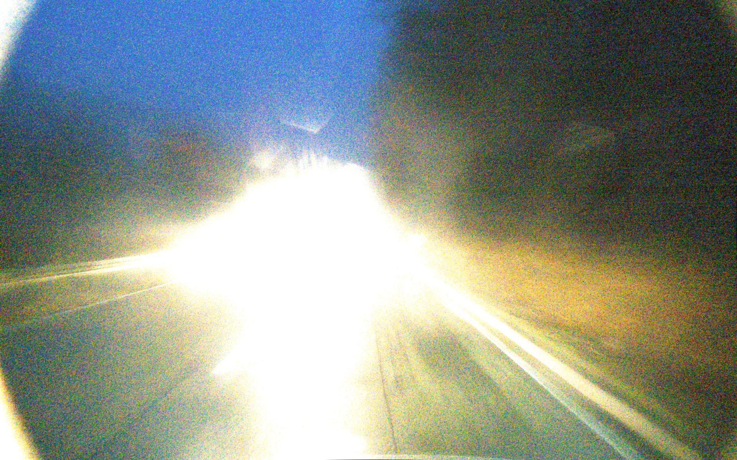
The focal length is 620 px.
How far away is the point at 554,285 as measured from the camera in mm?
13219

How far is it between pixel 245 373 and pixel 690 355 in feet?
16.8

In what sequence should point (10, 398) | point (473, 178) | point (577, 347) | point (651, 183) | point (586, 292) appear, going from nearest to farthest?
point (10, 398) → point (577, 347) → point (586, 292) → point (651, 183) → point (473, 178)

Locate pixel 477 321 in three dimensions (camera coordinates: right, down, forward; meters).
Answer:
(1.85, 1.63, 11.15)

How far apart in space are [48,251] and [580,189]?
62.9ft

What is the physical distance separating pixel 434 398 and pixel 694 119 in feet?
30.5

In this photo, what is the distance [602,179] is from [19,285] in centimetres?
1400

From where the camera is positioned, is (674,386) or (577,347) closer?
(674,386)

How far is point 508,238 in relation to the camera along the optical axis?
22.9m

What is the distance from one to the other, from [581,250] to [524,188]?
999cm

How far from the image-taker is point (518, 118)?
25.4m

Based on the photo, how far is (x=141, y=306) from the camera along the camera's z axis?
41.3 ft

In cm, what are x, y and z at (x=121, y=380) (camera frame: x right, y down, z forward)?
(-261, 152, 639)

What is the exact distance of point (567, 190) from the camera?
2003 cm

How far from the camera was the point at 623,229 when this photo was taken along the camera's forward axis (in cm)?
1367

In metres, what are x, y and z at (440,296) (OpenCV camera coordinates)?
(1.58, 1.60, 14.82)

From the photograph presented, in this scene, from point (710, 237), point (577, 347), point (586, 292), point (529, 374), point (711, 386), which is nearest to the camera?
point (711, 386)

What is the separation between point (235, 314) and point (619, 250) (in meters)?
7.62

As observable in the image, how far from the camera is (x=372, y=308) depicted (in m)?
12.8

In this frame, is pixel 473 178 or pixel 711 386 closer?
pixel 711 386

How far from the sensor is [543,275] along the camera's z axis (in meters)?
14.7

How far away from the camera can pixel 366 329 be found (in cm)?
991

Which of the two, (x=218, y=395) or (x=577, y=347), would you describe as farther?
(x=577, y=347)
